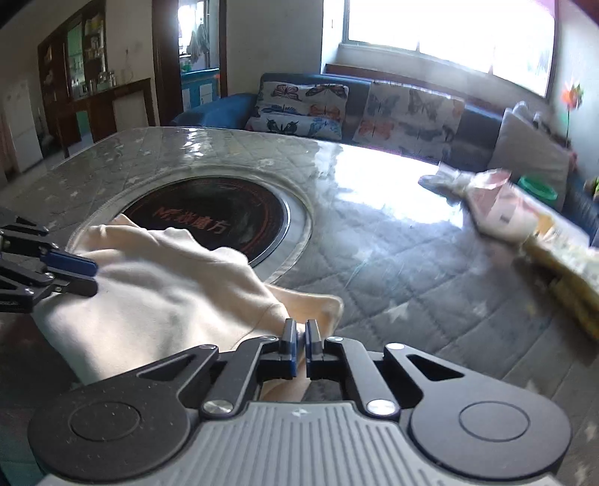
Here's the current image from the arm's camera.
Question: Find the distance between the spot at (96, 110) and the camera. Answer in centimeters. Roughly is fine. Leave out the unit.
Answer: 194

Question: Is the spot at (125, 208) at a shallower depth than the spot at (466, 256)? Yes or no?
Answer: no

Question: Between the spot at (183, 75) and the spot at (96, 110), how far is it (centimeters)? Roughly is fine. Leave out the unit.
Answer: 110

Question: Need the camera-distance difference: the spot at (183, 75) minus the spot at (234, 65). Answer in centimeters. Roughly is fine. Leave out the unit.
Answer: 71

